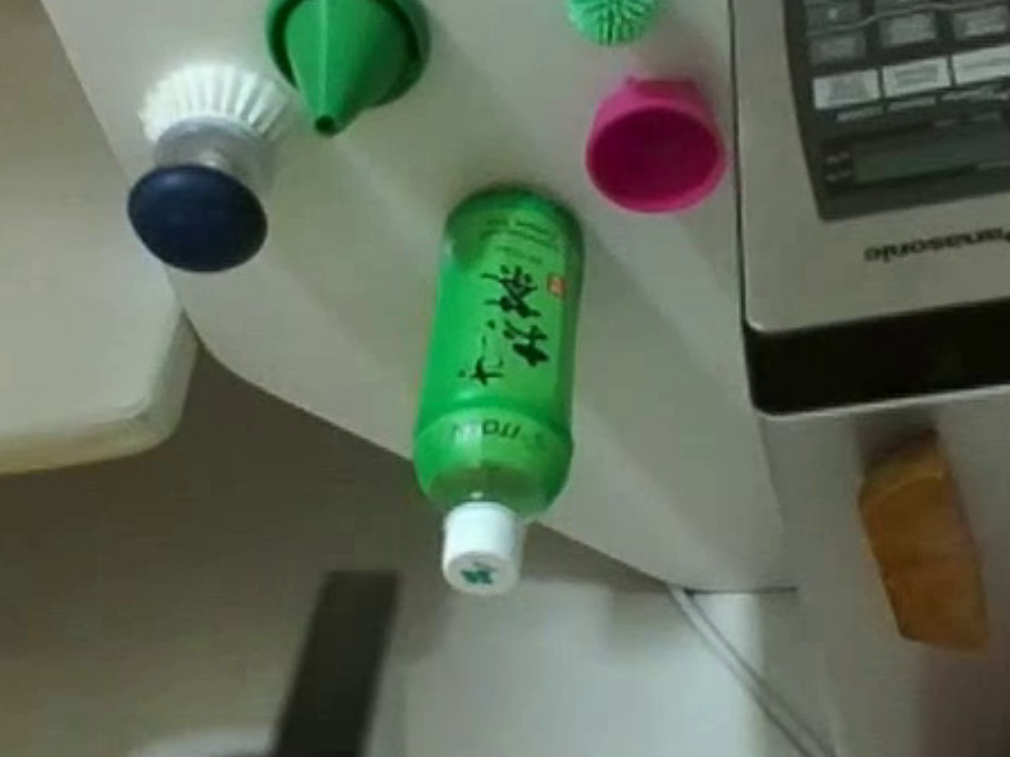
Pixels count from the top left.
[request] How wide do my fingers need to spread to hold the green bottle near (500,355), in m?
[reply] 0.063
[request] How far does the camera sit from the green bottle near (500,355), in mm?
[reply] 695
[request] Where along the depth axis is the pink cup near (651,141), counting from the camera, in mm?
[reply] 711
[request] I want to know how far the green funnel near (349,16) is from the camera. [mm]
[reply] 681
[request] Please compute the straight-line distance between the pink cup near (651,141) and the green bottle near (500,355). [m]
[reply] 0.114
